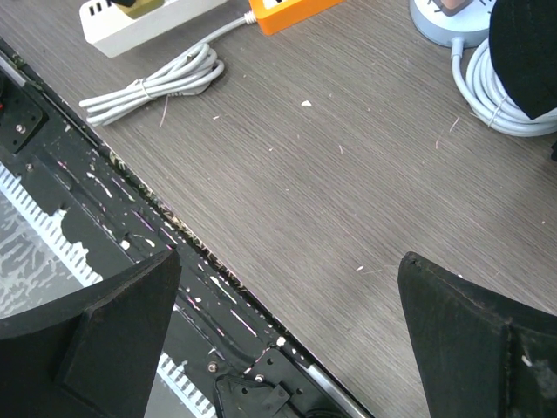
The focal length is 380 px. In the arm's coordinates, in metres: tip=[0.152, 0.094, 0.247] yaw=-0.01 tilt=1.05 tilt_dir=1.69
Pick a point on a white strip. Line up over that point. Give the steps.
White strip: pixel (71, 253)
Where the gripper would land: (342, 268)
Gap right in the image: about -0.328 m
Gap up in the image: about 0.019 m
Image right, in the arm's axes = (cos(yaw), sin(yaw)) = (cos(-0.01), sin(-0.01)) = (1.000, -0.010)
Image up, in the arm's axes = (-sin(yaw), cos(yaw)) = (0.010, 1.000)
Move = gap right * image right + gap up * image up = -0.328 * (1.000, -0.010) + 0.019 * (0.010, 1.000) = (-0.328, 0.022) m
Goal = tip + move = (0.152, 0.094) + (-0.328, 0.022) = (-0.176, 0.116) m
Length of the move = sqrt((-0.328)^2 + 0.022^2) = 0.329 m
Lined up before moving (within 0.02 m)? 0.329 >= 0.02, so no
